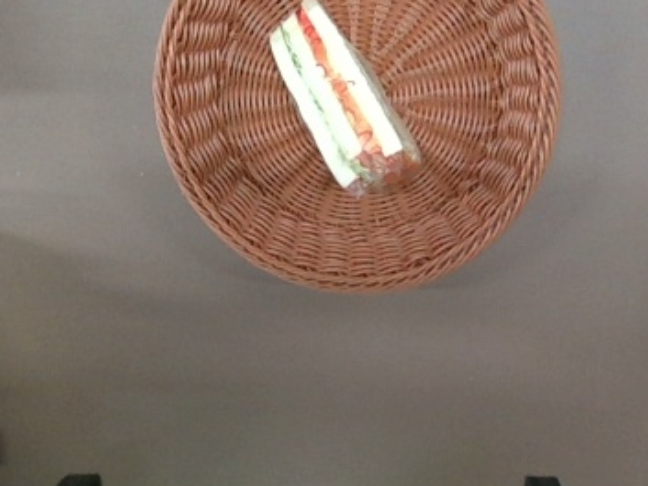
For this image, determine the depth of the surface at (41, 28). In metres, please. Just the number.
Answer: 0.575
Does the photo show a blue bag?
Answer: No
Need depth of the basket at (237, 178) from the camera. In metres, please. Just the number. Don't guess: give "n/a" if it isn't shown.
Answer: 0.579
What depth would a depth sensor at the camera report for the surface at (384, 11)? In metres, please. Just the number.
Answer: 0.532
